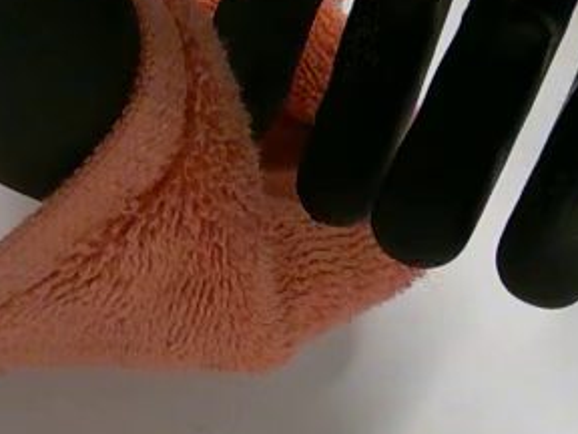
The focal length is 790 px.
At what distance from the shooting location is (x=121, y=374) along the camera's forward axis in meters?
0.175

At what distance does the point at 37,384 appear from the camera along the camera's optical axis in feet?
0.535

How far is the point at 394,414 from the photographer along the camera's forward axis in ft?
0.705

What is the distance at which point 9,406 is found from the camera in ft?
0.513

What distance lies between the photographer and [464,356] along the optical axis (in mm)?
248

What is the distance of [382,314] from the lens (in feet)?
0.785

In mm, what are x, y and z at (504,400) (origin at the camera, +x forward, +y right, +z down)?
(245, 69, 58)

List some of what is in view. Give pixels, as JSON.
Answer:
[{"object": "orange towel", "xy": [175, 252]}]

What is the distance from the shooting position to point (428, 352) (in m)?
0.240

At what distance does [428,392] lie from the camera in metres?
0.229
